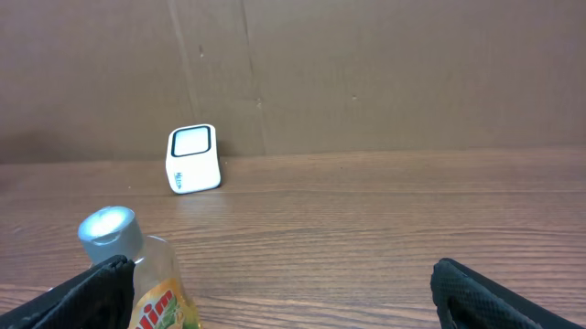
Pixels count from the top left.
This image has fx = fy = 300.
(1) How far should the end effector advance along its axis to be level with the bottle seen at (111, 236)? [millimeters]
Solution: ~66 millimeters.
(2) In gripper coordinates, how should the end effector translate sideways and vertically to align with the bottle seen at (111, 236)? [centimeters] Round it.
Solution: 10 centimeters left and 4 centimeters down.
